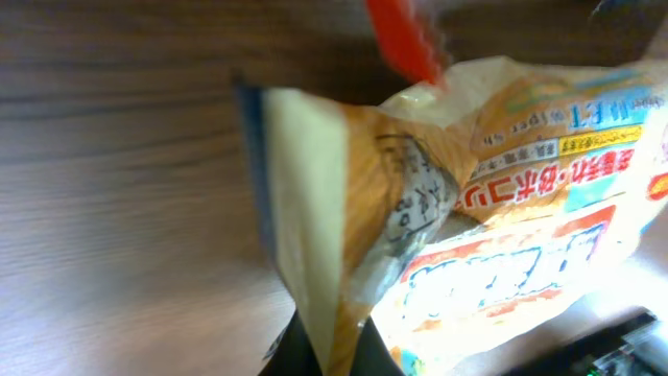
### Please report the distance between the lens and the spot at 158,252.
10.5cm

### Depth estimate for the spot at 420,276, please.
9.3cm

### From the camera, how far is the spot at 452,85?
9.4cm

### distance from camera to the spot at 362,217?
7.0cm

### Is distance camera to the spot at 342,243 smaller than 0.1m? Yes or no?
Yes

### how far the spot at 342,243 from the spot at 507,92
6.3cm

